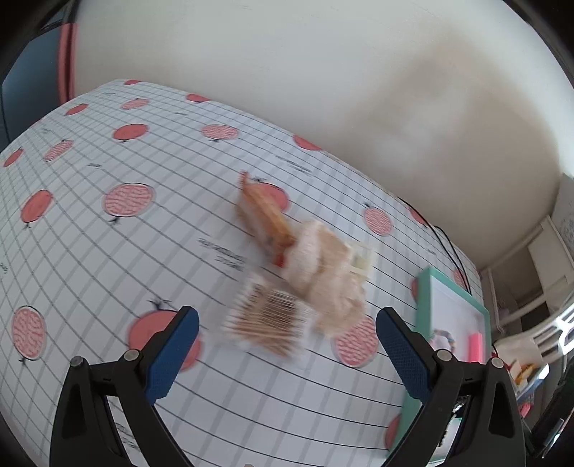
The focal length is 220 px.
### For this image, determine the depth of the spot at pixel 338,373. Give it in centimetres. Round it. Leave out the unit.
20

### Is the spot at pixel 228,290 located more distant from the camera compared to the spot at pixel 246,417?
Yes

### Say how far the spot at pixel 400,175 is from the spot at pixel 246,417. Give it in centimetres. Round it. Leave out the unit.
54

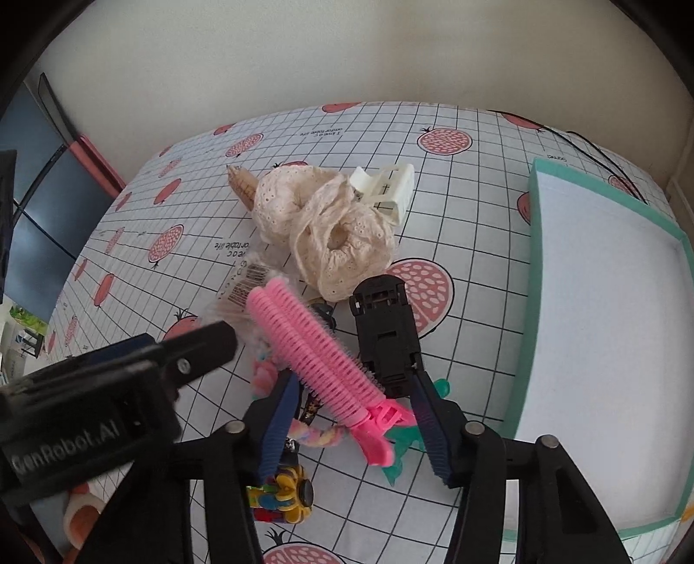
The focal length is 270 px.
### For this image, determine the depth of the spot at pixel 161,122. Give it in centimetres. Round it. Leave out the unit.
54

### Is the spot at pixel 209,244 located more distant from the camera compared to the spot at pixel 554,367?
Yes

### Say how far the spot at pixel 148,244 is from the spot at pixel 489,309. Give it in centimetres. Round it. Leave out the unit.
44

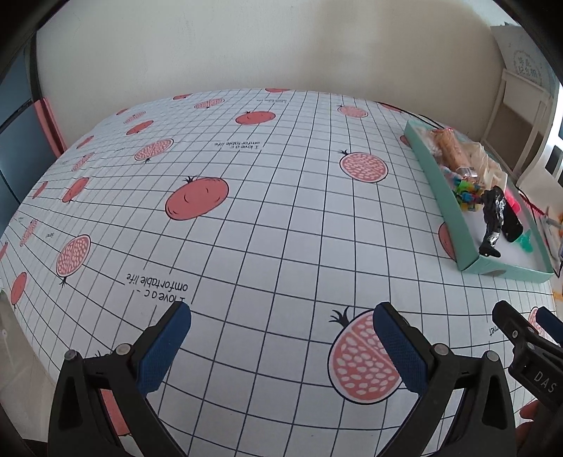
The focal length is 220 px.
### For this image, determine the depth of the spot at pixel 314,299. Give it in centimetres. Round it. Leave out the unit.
15

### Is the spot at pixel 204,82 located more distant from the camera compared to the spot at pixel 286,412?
Yes

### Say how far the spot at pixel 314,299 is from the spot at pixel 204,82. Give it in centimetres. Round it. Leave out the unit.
71

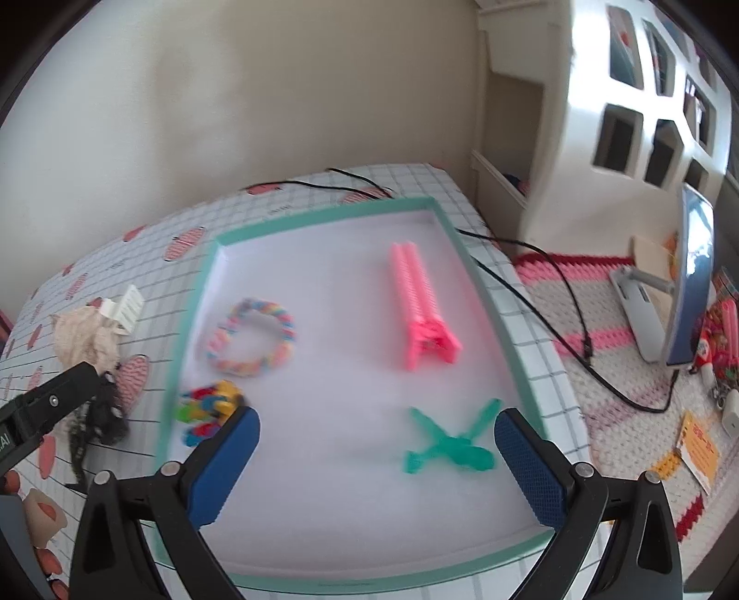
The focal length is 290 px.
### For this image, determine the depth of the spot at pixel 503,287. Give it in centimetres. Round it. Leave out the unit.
23

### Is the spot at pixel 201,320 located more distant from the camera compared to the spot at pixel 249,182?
No

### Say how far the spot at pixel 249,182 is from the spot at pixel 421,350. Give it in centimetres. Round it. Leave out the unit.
46

